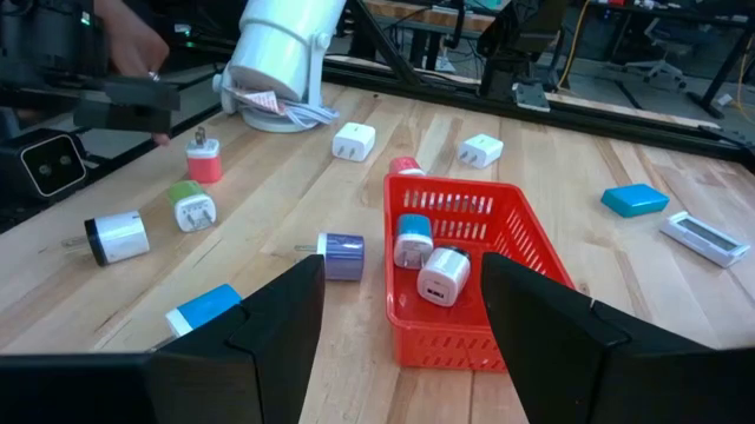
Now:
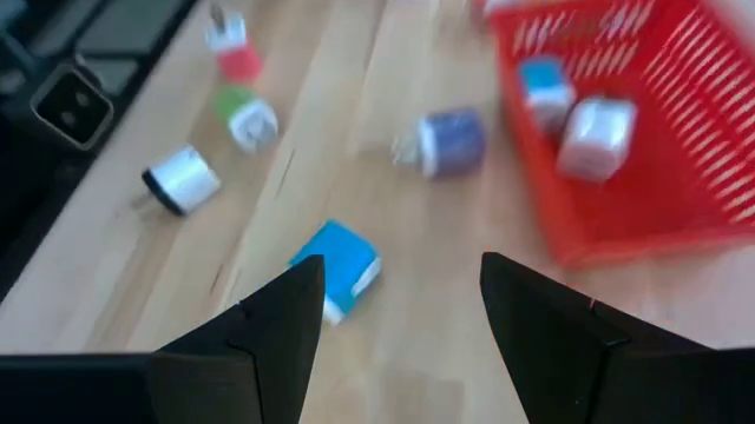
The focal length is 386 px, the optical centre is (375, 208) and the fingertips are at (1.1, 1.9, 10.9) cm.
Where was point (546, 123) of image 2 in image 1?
[414, 258]
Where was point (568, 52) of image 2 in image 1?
[440, 217]
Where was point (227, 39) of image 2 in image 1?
[201, 150]
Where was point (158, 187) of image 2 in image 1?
[94, 232]
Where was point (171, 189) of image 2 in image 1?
[104, 238]
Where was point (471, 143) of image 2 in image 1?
[354, 258]
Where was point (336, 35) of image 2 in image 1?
[287, 171]
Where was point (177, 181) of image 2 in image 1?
[113, 234]
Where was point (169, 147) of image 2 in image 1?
[119, 209]
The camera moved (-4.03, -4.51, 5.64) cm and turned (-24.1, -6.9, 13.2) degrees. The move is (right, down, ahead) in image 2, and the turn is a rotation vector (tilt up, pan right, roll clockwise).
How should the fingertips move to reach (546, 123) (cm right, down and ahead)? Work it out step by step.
In image 1: (414, 258)
Lens distortion: small
Corrected for the turn = (414, 258) rotated by (24.1, 6.9, -13.2) degrees = (456, 76)
Shift in x = 456 - 546 = -90 px
Pixels from centre = 456 - 375 = 81 px
Depth = (focal length · move right - pixels from centre · move ahead) / shift = (386 · (-4.03) - 81 · 5.64) / (-90) = (-1555.58 - 456.84) / (-90) = -2012.42 / (-90) = 22.4 cm
Right of the camera = (x - centre x) · depth / focal length = (546 - 375) · 22.4 / 386 = 9.9 cm
Down from the camera = (y - centre y) · depth / focal length = (123 - 208) · 22.4 / 386 = -4.9 cm
Offset = (right, down, depth) - fingertips = (9.9, -4.9, 22.4) - (1.1, 1.9, 10.9) = (8.8, -6.8, 11.5) cm
Between the fingers? no
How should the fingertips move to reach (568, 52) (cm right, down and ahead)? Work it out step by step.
In image 1: (440, 217)
Lens distortion: small
Corrected for the turn = (440, 217) rotated by (24.1, 6.9, -13.2) degrees = (478, 21)
Shift in x = 478 - 568 = -90 px
Pixels from centre = 478 - 375 = 103 px
Depth = (focal length · move right - pixels from centre · move ahead) / shift = (386 · (-4.03) - 103 · 5.64) / (-90) = (-1555.58 - 580.92) / (-90) = -2136.5 / (-90) = 23.7 cm
Right of the camera = (x - centre x) · depth / focal length = (568 - 375) · 23.7 / 386 = 11.8 cm
Down from the camera = (y - centre y) · depth / focal length = (52 - 208) · 23.7 / 386 = -9.6 cm
Offset = (right, down, depth) - fingertips = (11.8, -9.6, 23.7) - (1.1, 1.9, 10.9) = (10.7, -11.5, 12.8) cm
Between the fingers? no
